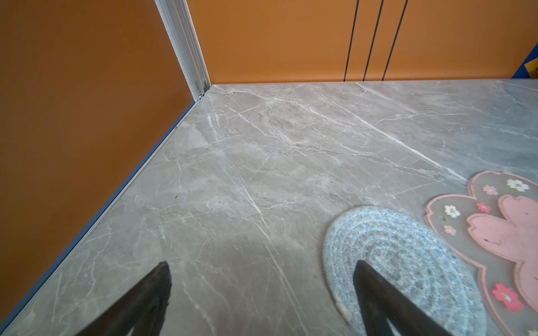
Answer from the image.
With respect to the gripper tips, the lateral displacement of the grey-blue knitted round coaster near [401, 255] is one hundred eighteen millimetres to the right.
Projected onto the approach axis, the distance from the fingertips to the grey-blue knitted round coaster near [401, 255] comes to forty-six millimetres.
